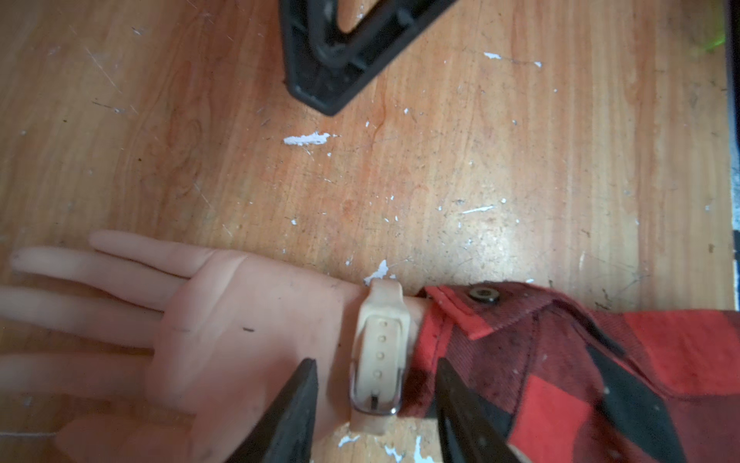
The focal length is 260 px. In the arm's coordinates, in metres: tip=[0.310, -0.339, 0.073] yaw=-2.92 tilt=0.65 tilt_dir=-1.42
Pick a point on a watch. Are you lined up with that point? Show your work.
Watch: pixel (378, 357)
Going straight down, the gripper lands at: (374, 365)
Error right in the image ≈ 0.002 m
Error up in the image ≈ 0.002 m
Image right, in the arm's axes = (cos(yaw), sin(yaw)) = (cos(-2.92), sin(-2.92)) = (-0.976, -0.220)
Image up, in the arm's axes = (-sin(yaw), cos(yaw)) = (0.220, -0.976)
Move = error right × image right + error up × image up = 0.002 × (-0.976, -0.220) + 0.002 × (0.220, -0.976) = (-0.002, -0.002) m
New position = tip + move = (0.310, -0.339) + (-0.002, -0.002) = (0.308, -0.341) m
Length of the move = √((-0.002)² + (-0.002)²) = 0.003 m
Lined up (within 0.02 m)? 0.003 < 0.02, so yes
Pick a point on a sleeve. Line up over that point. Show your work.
Sleeve: pixel (561, 381)
Going straight down, the gripper lands at: (374, 365)
Error right in the image ≈ 0.075 m
Error up in the image ≈ -0.008 m
Image right, in the arm's axes = (cos(yaw), sin(yaw)) = (cos(-2.92), sin(-2.92)) = (-0.976, -0.220)
Image up, in the arm's axes = (-sin(yaw), cos(yaw)) = (0.220, -0.976)
Move = error right × image right + error up × image up = 0.075 × (-0.976, -0.220) + (-0.008) × (0.220, -0.976) = (-0.075, -0.009) m
New position = tip + move = (0.310, -0.339) + (-0.075, -0.009) = (0.235, -0.348) m
Length of the move = √((-0.075)² + (-0.009)²) = 0.076 m
Already lined up (within 0.02 m)? 0.076 ≥ 0.02, so no
